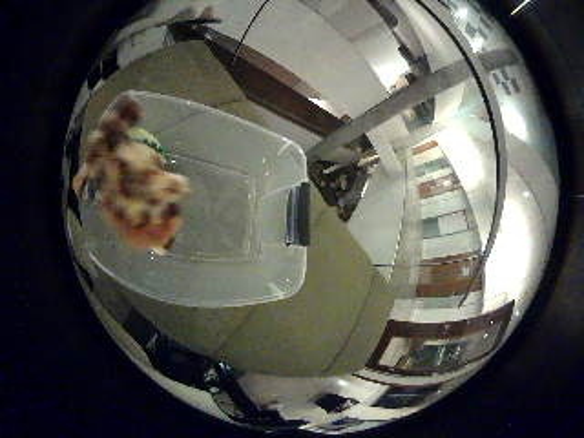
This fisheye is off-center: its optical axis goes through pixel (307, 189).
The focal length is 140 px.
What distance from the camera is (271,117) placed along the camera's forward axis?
12.535 ft

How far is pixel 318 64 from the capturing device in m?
2.522

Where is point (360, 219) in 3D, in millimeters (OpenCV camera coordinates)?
(1417, 952, 3638)

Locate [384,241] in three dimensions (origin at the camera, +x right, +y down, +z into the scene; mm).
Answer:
(1586, 1193, 2572)

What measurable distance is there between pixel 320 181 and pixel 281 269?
5.596 m

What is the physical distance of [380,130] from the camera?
4.017m

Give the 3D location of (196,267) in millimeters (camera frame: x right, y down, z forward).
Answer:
(-247, 178, 212)

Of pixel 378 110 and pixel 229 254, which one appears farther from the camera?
pixel 378 110

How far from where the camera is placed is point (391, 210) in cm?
318.4

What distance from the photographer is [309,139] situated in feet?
16.042

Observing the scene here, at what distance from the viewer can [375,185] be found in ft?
15.376

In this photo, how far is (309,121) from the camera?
4452mm

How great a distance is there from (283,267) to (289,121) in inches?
181.68

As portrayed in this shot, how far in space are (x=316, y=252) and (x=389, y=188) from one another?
14.154 ft

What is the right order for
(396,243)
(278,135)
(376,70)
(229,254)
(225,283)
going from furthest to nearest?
(376,70)
(396,243)
(229,254)
(278,135)
(225,283)

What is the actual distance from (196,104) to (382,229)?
11.513 feet

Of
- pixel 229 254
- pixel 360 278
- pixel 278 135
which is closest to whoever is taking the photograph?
pixel 278 135

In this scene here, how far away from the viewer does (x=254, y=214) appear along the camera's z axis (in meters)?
0.367

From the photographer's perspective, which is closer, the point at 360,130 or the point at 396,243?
the point at 396,243

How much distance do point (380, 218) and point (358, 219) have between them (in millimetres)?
646

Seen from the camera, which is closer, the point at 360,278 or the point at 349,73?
the point at 360,278

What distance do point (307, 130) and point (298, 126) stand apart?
13.78 inches

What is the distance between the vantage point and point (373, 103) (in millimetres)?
3489
